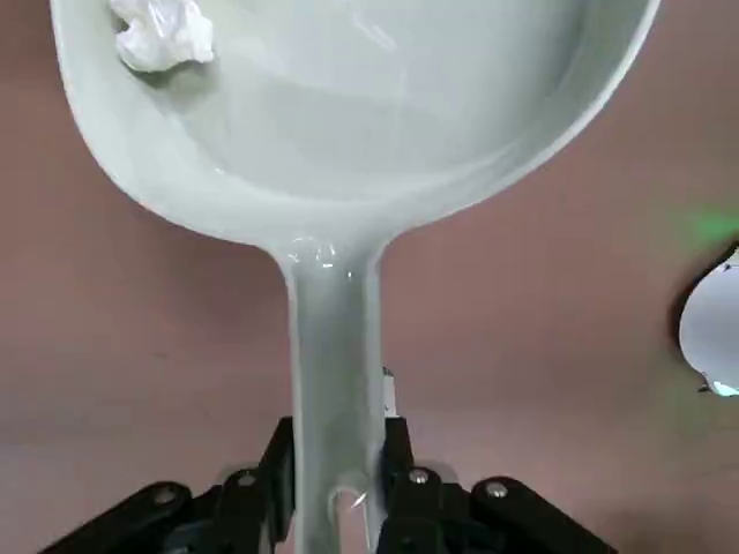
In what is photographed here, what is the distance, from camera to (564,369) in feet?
1.634

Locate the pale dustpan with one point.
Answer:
[346,174]

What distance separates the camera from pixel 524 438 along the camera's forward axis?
1.687 ft

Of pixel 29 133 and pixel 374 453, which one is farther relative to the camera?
pixel 29 133

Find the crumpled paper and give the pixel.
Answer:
(164, 32)

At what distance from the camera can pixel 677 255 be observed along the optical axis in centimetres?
48.2

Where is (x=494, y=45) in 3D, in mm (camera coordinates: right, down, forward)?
(50, -94, 178)

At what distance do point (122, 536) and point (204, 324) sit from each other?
1.156 feet

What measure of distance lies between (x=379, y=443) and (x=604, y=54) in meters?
0.144

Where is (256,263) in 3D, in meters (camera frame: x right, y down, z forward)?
(-0.106, -0.014, 0.417)

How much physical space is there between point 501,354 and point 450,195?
1.183 ft

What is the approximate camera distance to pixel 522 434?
513 millimetres

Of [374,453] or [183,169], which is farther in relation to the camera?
[183,169]

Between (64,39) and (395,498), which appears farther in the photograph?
(64,39)

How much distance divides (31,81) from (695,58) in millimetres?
589

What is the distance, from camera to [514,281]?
18.13 inches

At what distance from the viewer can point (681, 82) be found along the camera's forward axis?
0.432 meters

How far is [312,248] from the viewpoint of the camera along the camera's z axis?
0.473ft

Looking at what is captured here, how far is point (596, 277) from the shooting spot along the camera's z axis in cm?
47.4
